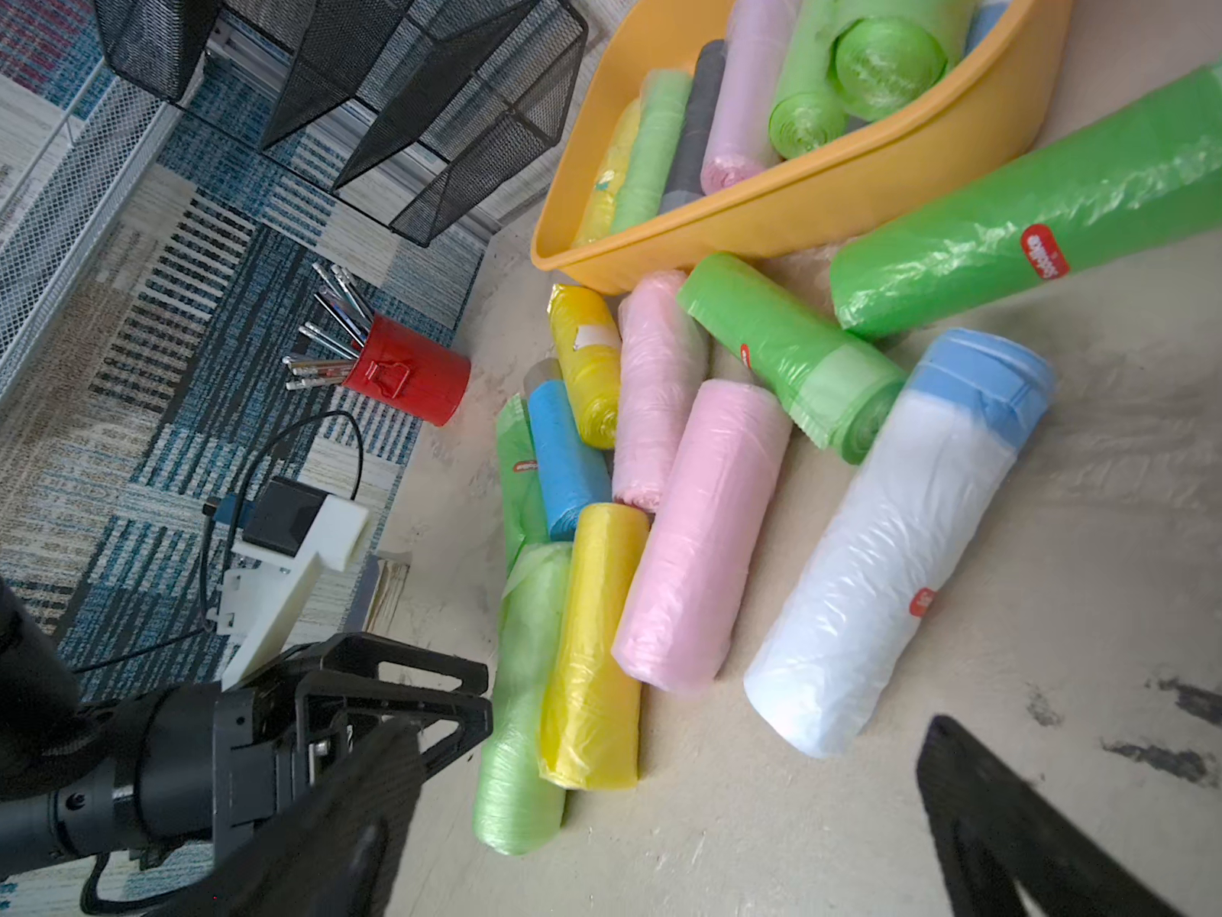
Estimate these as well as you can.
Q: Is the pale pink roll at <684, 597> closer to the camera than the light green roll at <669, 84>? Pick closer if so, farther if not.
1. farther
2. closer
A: 2
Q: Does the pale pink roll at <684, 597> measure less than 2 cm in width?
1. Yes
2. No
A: 2
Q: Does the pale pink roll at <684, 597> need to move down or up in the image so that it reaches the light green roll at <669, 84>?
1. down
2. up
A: 2
